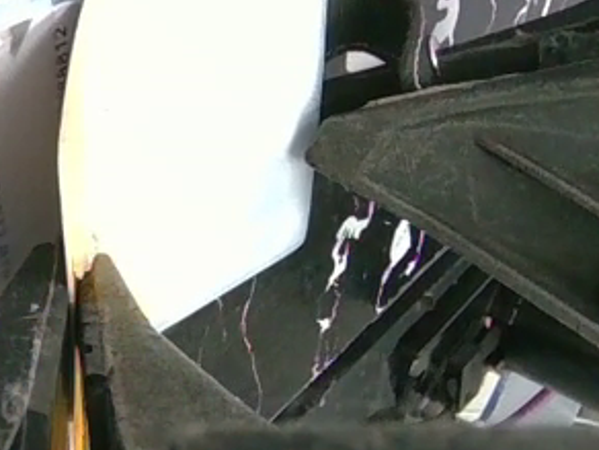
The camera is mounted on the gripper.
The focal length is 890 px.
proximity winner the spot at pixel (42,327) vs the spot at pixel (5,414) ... The spot at pixel (5,414)
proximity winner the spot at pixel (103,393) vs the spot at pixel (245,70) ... The spot at pixel (103,393)
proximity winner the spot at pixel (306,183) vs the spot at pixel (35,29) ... The spot at pixel (35,29)
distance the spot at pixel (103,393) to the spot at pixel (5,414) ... 1.1 cm
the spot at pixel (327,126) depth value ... 20.4 cm
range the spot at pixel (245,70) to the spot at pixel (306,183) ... 4.3 cm
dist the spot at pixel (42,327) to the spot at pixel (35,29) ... 5.1 cm
